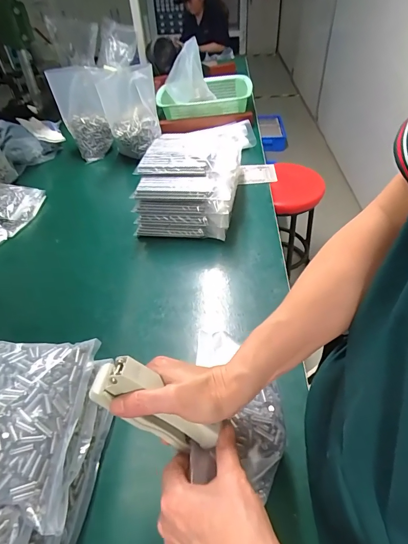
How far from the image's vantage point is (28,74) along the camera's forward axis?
3.845 feet

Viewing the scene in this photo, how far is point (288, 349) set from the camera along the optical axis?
0.976 feet

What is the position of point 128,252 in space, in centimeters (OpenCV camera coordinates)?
(-15.5, -3.9, 71.7)

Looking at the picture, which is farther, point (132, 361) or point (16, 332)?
point (16, 332)

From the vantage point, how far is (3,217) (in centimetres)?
75.9

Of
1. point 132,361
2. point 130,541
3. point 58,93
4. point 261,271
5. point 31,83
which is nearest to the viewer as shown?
point 132,361

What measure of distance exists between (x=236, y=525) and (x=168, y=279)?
0.45 meters

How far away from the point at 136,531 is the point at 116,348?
0.763ft

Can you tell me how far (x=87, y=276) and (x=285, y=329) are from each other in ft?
1.54

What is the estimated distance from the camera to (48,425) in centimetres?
33.6

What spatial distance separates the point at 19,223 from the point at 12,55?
29.70 inches

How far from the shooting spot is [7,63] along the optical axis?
1.20 metres

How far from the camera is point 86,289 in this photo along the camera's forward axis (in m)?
0.64

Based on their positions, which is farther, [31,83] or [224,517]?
[31,83]

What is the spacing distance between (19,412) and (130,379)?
0.14 metres

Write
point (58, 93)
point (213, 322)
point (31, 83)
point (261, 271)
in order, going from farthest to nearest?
point (31, 83) > point (58, 93) > point (261, 271) > point (213, 322)

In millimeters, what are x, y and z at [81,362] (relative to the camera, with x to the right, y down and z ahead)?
(-140, 103, 395)

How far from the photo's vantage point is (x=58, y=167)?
3.254ft

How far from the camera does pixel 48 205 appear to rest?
0.84 meters

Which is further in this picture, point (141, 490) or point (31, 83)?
point (31, 83)

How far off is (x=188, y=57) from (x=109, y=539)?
110.0 cm

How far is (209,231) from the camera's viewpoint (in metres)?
0.69

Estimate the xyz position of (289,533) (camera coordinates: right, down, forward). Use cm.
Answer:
(8.6, 26.3, 35.0)
